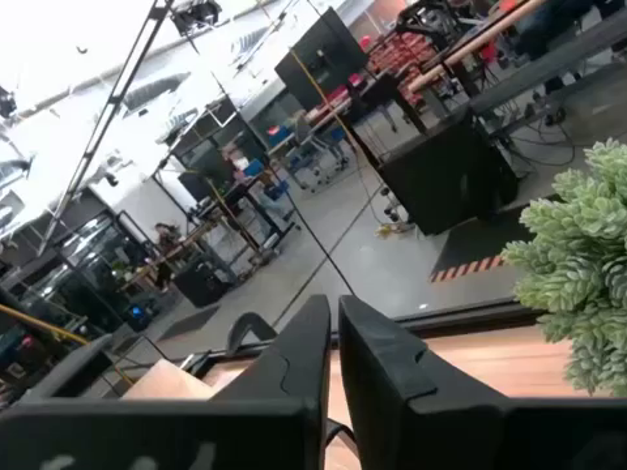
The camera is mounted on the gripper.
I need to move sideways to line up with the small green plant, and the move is 5.6 in to the right.
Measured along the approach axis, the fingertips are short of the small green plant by 3.4 in.
